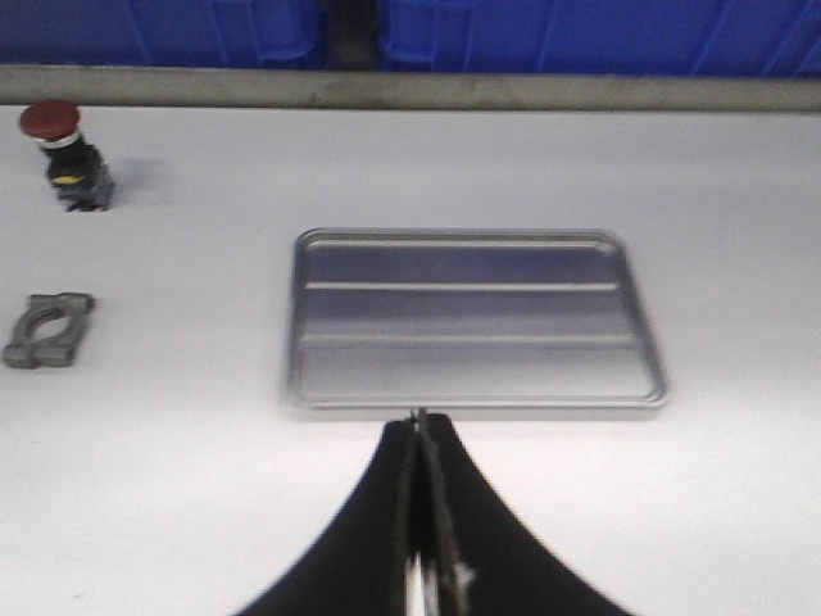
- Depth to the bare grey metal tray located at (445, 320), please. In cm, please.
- 42.0 centimeters
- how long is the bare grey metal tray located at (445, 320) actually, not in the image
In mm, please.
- 232 millimeters
